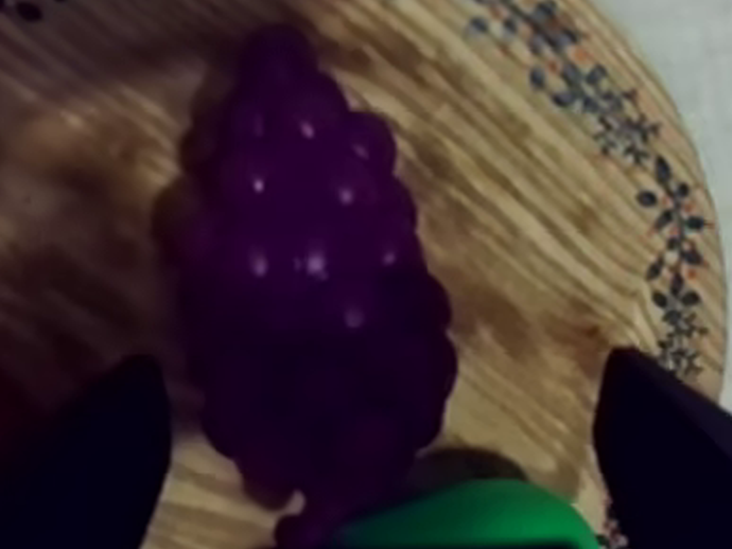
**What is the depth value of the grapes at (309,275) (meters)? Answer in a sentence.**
The distance between the lens and the grapes at (309,275) is 0.160 m.

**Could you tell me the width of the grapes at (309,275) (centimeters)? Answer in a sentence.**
Width-wise, the grapes at (309,275) comes in at 6.1 cm.

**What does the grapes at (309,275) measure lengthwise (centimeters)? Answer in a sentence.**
End to end, the grapes at (309,275) spans about 10.4 cm.

